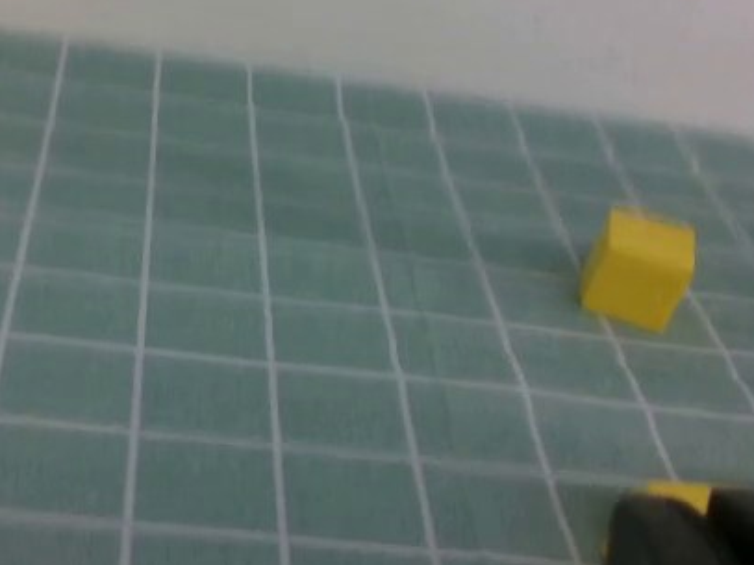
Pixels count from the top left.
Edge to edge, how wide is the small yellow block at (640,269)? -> Something like 1.6 inches.
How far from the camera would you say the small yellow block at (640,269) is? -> It's about 18.4 inches away.
